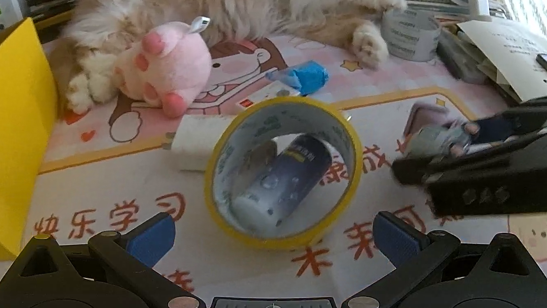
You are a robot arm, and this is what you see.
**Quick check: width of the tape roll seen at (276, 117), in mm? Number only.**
77

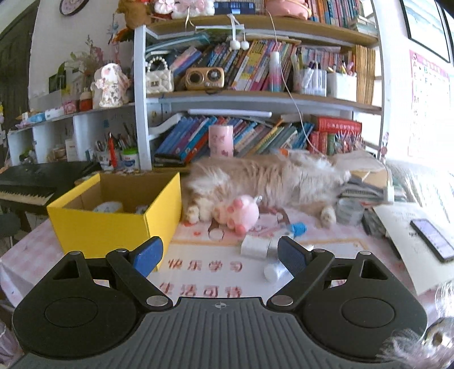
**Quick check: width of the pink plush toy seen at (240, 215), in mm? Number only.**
88

